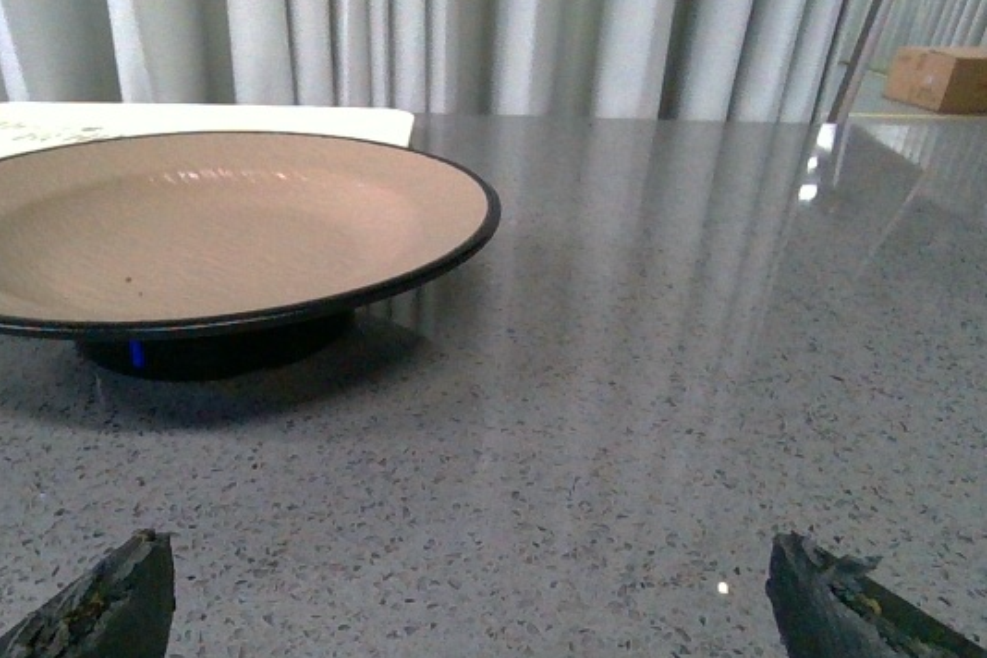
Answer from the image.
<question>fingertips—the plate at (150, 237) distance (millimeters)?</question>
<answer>268 millimeters</answer>
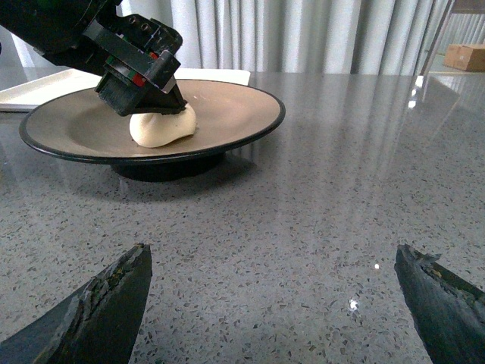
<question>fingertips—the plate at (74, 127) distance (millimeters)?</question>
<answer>243 millimeters</answer>
